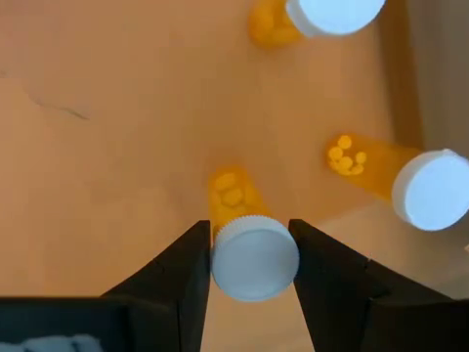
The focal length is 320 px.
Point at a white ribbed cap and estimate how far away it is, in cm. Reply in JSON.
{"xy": [336, 18], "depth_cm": 8.1}
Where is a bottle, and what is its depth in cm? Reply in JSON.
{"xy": [425, 181], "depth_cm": 10.1}
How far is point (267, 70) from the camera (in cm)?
14.3
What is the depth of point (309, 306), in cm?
8.6
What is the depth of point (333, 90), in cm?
15.0
